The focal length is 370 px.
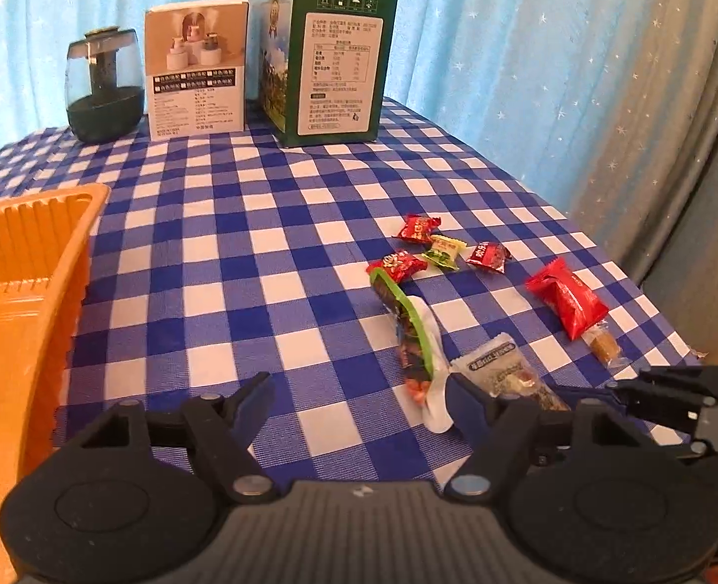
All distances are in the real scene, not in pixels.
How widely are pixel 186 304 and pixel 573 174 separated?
1075 millimetres

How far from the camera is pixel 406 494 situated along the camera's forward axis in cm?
5.8

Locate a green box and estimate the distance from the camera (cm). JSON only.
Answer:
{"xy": [340, 62], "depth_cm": 36.6}

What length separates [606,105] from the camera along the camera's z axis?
0.751m

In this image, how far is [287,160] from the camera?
385 millimetres

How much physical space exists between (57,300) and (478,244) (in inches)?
12.70

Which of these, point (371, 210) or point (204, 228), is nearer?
point (204, 228)

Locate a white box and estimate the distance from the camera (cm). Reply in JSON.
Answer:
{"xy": [197, 92], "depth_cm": 39.3}

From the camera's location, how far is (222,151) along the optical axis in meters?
0.392

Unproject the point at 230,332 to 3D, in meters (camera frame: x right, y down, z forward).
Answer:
(-0.080, 0.025, 0.221)

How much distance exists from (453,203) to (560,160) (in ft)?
2.333

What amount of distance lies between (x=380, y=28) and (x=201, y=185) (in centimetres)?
27.0

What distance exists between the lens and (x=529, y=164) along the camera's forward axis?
818mm

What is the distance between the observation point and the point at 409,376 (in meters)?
0.209

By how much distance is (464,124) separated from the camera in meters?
0.772

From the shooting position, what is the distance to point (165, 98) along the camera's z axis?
0.383 meters

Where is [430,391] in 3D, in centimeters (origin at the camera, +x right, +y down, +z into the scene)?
(3.8, 5.3, 19.1)

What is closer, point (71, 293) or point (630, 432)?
point (630, 432)

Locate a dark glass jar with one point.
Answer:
(103, 88)

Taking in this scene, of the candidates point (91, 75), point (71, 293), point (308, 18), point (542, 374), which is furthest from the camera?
point (91, 75)

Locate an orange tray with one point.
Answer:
(23, 292)
